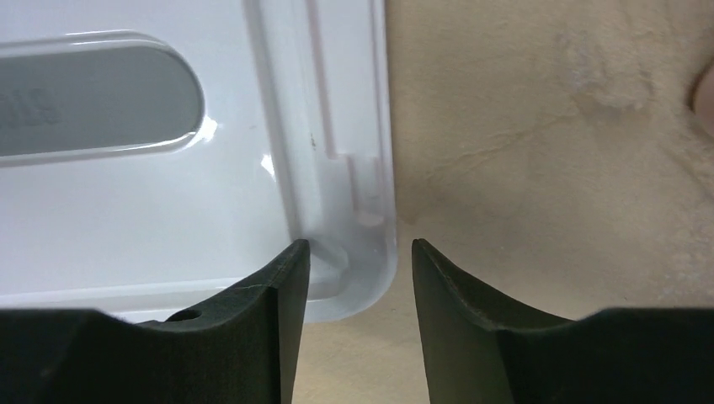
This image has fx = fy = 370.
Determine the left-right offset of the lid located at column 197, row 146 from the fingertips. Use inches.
2.5 in left
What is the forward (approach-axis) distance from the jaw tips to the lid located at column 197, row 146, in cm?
~2.5 cm
